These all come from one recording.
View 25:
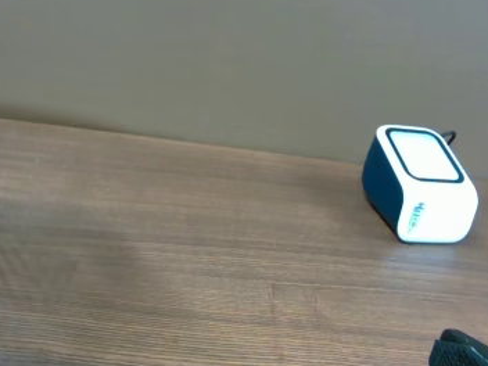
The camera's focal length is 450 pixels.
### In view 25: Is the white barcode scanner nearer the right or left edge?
Right.

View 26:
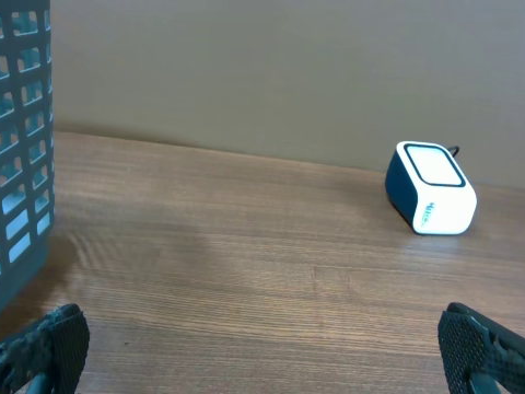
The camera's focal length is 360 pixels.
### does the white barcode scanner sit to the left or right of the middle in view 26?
Right.

